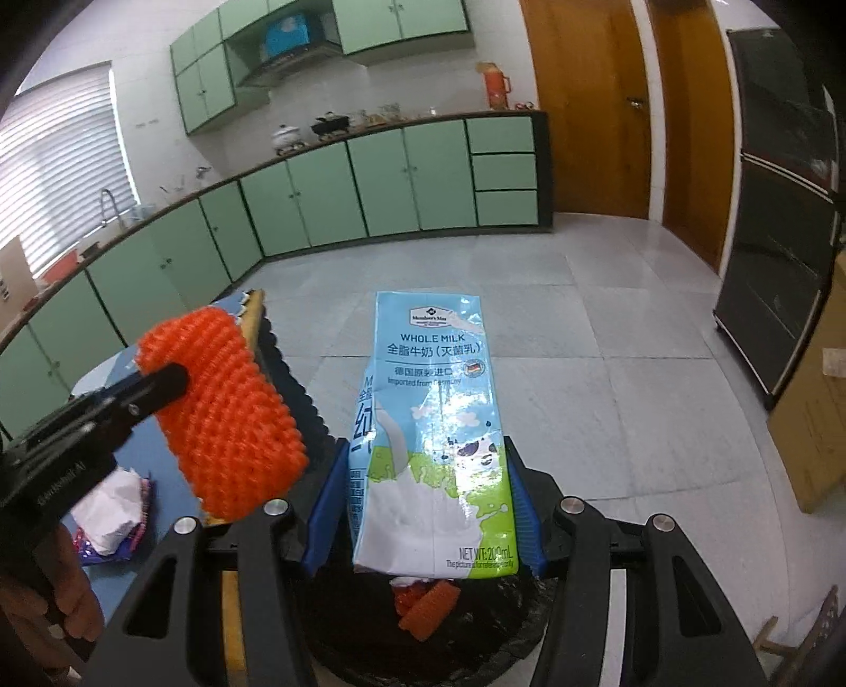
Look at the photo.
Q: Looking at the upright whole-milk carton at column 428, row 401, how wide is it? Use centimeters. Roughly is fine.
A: 5 cm
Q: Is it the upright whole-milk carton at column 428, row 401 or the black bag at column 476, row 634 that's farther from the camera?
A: The black bag
